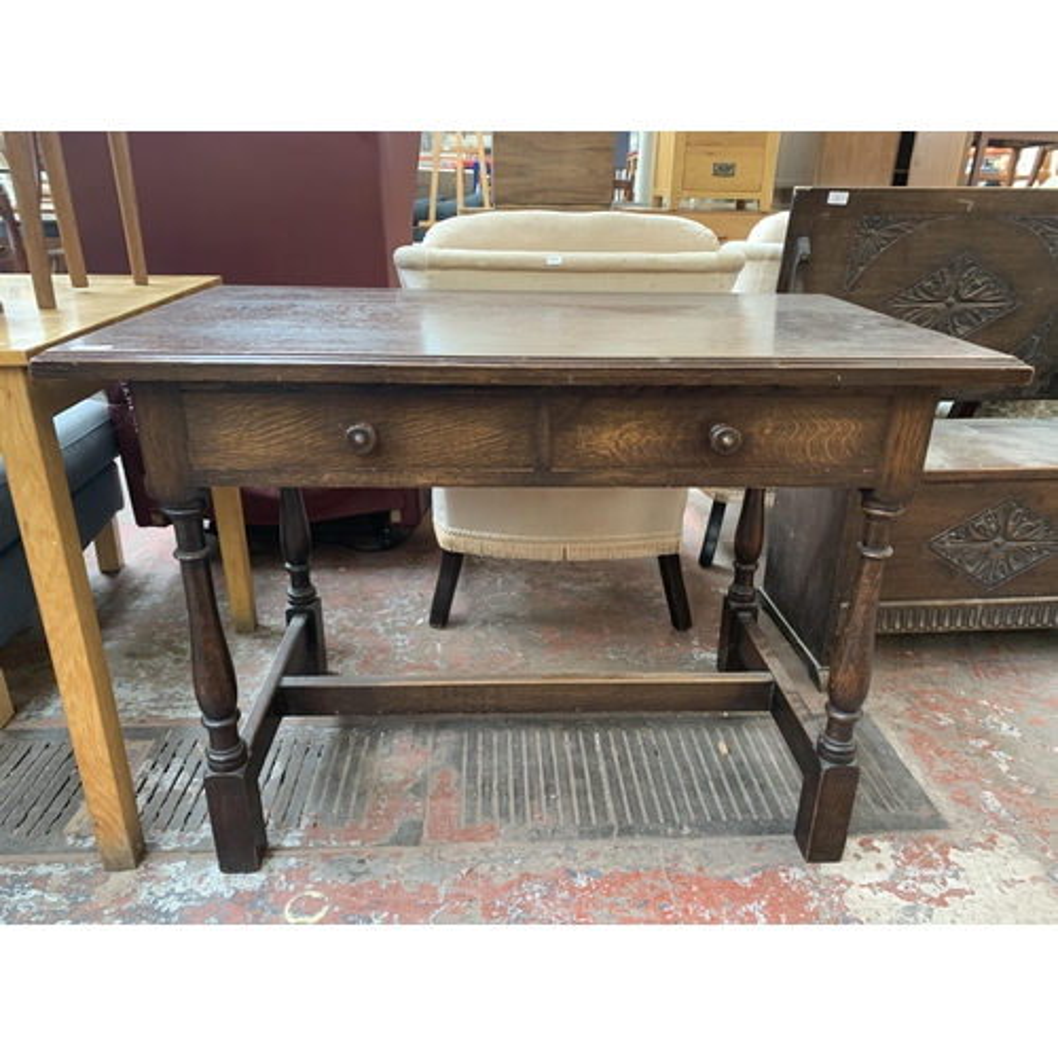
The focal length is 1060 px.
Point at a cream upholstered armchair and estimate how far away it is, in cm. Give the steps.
Position in the image: (563, 269)
Endpoints: (559, 557), (572, 214)
Span in pixels = sqrt((572 - 559)^2 + (557 - 214)^2) = 343 px
Physical span ≈ 58.0 cm
Distance = focal length * physical span / span in pixels = 1060 * 58.0 / 343 = 179.2 cm
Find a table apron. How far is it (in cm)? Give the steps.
Position in the image: (534, 439)
Endpoints: (191, 439), (883, 439)
Span in pixels = 883 - 191 = 692 px
Physical span ≈ 81.6 cm
Distance = focal length * physical span / span in pixels = 1060 * 81.6 / 692 = 125.0 cm
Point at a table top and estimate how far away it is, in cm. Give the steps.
Position in the image: (523, 337)
Endpoints: (58, 345), (1031, 371)
Span in pixels = sqrt((1031 - 58)^2 + (371 - 345)^2) = 973 px
Physical span ≈ 115.5 cm
Distance = focal length * physical span / span in pixels = 1060 * 115.5 / 973 = 125.8 cm
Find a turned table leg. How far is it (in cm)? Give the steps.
Position in the image: (219, 705)
Endpoints: (185, 506), (244, 870)
Span in pixels = sqrt((244 - 185)^2 + (870 - 506)^2) = 369 px
Physical span ≈ 49.5 cm
Distance = focal length * physical span / span in pixels = 1060 * 49.5 / 369 = 142.2 cm
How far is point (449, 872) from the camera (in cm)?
146.4
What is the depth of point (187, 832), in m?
1.530
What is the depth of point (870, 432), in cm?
126.0
